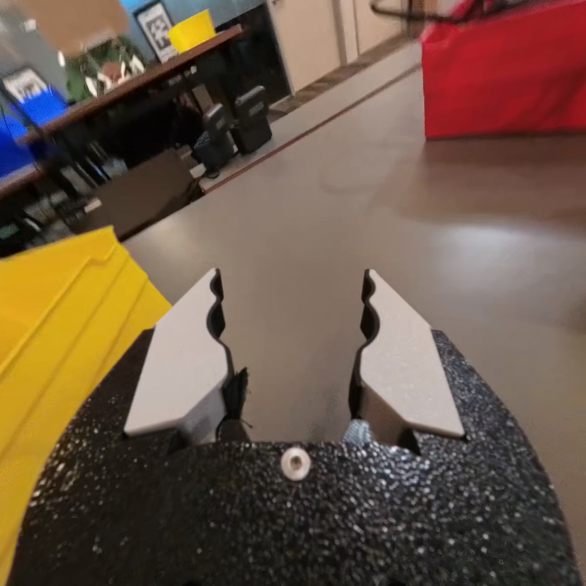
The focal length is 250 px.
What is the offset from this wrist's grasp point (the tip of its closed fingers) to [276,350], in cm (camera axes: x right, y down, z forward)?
(-1.4, 6.2, 4.9)

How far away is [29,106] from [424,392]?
208.5 centimetres

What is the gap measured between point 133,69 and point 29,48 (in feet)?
6.121

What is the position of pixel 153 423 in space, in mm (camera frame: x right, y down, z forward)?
(-34, 32, 60)

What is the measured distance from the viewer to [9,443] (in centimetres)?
12.3

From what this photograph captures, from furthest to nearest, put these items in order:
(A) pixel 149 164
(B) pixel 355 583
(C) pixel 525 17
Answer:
1. (A) pixel 149 164
2. (C) pixel 525 17
3. (B) pixel 355 583

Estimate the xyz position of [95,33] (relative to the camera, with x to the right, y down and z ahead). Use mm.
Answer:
(-858, -1127, 1069)

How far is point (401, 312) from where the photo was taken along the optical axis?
97 millimetres

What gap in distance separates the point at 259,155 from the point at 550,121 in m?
0.417

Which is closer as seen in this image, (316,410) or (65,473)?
(65,473)

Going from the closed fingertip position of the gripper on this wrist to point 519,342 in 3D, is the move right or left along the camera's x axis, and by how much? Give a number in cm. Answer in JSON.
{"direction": "right", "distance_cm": 14.0}

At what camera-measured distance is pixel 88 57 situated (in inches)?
55.17

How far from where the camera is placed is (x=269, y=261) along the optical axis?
275 mm

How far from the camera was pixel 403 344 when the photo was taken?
83mm

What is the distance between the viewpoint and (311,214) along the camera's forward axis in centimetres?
30.8

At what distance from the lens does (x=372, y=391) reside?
0.068 meters

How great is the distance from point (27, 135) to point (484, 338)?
1.783m

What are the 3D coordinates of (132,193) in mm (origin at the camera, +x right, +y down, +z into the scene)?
(-321, -199, 490)

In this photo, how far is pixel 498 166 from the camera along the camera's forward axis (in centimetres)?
25.5

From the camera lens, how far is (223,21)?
2834mm

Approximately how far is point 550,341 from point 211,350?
0.194 m

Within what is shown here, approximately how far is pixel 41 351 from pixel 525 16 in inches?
17.36

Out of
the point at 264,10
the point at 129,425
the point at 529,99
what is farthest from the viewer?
the point at 264,10

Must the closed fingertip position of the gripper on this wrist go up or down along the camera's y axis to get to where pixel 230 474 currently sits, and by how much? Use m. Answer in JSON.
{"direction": "down", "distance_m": 0.051}

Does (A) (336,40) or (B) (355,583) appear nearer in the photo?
(B) (355,583)

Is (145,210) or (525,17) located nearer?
(525,17)

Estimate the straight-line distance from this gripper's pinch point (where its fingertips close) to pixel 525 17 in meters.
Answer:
0.302
